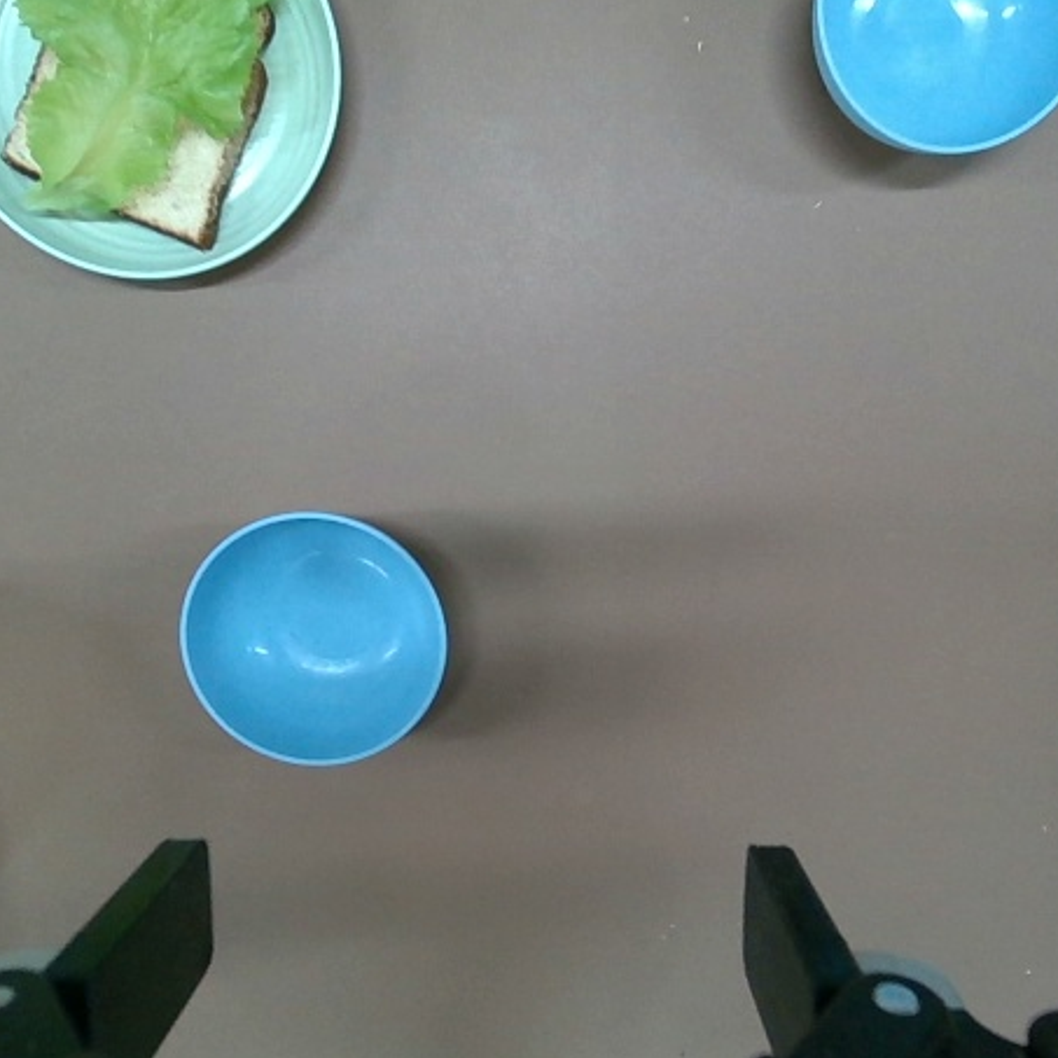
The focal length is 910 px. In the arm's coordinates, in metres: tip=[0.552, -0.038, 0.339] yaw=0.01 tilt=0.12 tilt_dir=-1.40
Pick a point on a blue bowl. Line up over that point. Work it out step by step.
Blue bowl: at (311, 622)
Spot straight below the gripper: (508, 505)
Error right in the picture: about -0.111 m
Error up in the picture: about -0.061 m
Picture right, in the arm's axes = (cos(yaw), sin(yaw)) = (cos(0.01), sin(0.01)) = (1.000, 0.010)
Picture up, in the arm's axes = (-sin(yaw), cos(yaw)) = (-0.010, 1.000)
Move = error right * picture right + error up * picture up = -0.111 * (1.000, 0.010) + (-0.061) * (-0.010, 1.000) = (-0.110, -0.062) m
Target = tip + move = (0.552, -0.038) + (-0.110, -0.062) = (0.442, -0.100) m
Distance to move = sqrt((-0.110)^2 + (-0.062)^2) = 0.126 m
Lined up before moving (within 0.02 m)? 0.126 >= 0.02, so no
